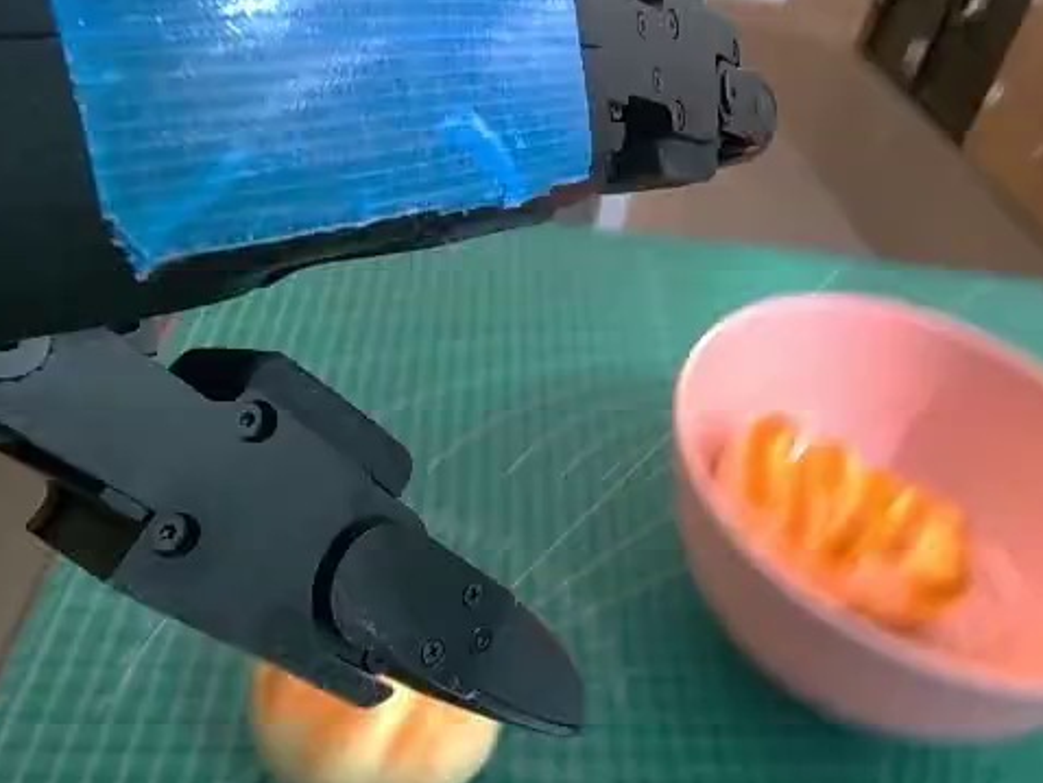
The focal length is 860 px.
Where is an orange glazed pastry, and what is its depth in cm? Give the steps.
Position in the image: (876, 541)
Endpoints: (720, 460), (967, 590)
Size in pixels = √((967 - 720)² + (590 - 460)²) = 279 px
True size ≈ 10.9 cm
Distance = focal length × true size / size in pixels = 860 × 10.9 / 279 = 33.6 cm
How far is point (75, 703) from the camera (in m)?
0.28
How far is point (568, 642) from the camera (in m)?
0.33
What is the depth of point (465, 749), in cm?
25.8
